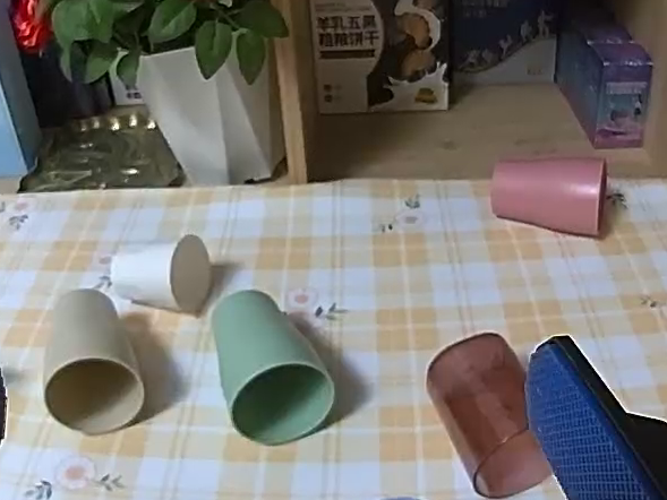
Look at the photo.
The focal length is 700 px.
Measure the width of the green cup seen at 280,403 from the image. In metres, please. The green cup seen at 280,403 is roughly 0.062 m across.
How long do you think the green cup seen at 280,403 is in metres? The real-world length of the green cup seen at 280,403 comes to approximately 0.114 m.
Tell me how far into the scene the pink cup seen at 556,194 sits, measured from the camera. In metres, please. Relative to the camera, the pink cup seen at 556,194 sits at a depth of 0.589 m.
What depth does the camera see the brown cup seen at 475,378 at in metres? The distance from the camera to the brown cup seen at 475,378 comes out to 0.405 m.
